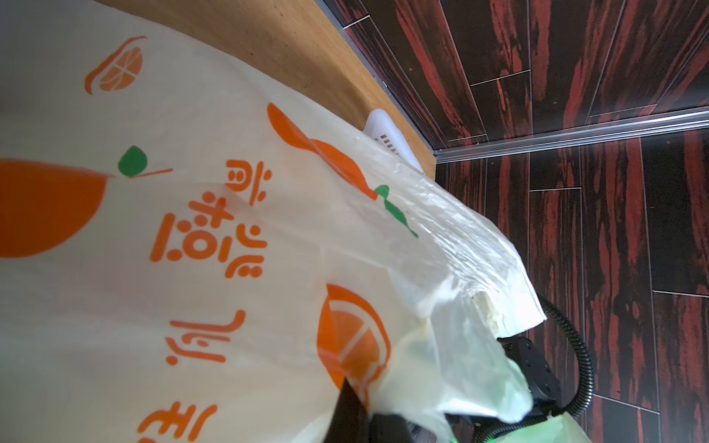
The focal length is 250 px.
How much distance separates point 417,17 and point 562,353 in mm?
745

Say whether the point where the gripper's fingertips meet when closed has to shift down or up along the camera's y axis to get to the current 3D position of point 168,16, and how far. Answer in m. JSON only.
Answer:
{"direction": "up", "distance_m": 0.227}

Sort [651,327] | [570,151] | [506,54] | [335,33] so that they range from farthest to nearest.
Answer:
[570,151] → [651,327] → [506,54] → [335,33]

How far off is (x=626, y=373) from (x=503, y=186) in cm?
47.7

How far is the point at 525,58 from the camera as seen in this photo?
453 mm

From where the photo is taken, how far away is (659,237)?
0.542 meters

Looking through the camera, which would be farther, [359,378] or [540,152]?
[540,152]

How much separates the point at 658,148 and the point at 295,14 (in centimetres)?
81.3

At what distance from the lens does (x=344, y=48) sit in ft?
1.409

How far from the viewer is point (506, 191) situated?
728mm

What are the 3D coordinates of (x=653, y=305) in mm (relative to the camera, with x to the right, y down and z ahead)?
(612, 158, 527)

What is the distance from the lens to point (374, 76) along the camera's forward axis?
0.524 metres

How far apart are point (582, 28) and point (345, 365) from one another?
0.571 meters

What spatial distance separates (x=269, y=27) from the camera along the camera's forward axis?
30.9cm

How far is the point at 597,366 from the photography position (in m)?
0.555

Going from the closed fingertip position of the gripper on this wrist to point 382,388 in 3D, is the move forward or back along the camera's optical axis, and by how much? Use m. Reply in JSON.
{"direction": "back", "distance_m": 0.018}

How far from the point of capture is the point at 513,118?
0.627m

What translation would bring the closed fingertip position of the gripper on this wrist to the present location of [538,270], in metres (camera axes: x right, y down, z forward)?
(0.450, 0.059, 0.554)

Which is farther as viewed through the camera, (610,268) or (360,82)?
(610,268)

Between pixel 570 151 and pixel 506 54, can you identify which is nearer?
pixel 506 54

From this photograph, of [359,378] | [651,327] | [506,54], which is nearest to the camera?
[359,378]

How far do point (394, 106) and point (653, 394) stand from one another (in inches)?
30.69

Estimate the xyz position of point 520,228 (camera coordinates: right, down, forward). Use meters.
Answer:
(0.428, 0.008, 0.688)

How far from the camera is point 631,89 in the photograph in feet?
1.623

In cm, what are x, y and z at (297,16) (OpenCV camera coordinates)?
(-9.5, -27.1, 34.4)

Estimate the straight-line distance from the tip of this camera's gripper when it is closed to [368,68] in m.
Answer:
0.537

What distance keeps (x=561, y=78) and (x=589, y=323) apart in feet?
1.668
